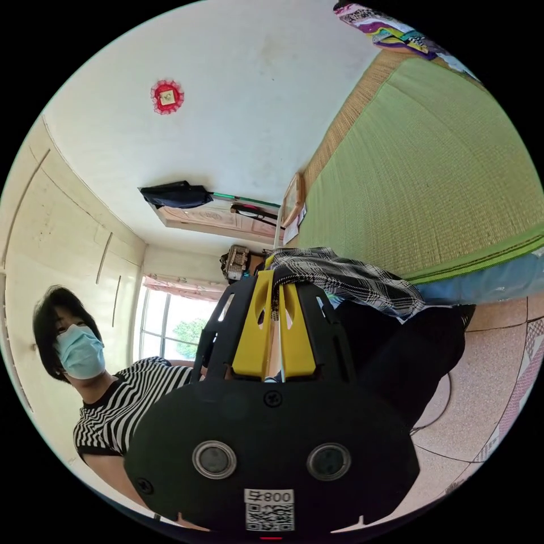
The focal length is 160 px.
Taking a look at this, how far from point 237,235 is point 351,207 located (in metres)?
2.05

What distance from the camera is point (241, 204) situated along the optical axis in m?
1.57

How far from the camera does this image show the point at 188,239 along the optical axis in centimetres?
261.0

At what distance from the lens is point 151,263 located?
2.94m

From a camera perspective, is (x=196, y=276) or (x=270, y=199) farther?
(x=196, y=276)

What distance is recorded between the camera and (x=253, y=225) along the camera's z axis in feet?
6.81

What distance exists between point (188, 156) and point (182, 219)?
1.31m

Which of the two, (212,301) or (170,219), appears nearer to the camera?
(170,219)

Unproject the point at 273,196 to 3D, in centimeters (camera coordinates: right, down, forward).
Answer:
(-1.5, -78.0, 145.1)

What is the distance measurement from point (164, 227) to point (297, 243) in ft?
7.95

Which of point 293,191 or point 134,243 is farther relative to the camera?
point 134,243

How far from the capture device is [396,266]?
1.024ft

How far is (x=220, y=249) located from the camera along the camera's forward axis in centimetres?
286.5

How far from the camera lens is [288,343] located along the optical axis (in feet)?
0.23

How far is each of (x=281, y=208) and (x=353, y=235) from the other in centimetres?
102.9

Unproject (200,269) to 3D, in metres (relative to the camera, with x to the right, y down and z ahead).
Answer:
(-1.552, -0.133, 3.096)

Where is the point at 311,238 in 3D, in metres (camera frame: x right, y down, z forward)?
(0.197, -0.206, 0.845)

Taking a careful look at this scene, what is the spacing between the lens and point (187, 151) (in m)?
0.93

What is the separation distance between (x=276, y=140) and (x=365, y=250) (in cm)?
98.4

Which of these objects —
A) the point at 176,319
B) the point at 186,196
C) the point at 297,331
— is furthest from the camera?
the point at 176,319

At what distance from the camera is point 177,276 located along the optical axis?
2.99 meters

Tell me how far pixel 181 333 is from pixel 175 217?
2427 millimetres

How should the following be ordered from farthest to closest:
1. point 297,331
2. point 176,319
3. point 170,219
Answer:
point 176,319
point 170,219
point 297,331
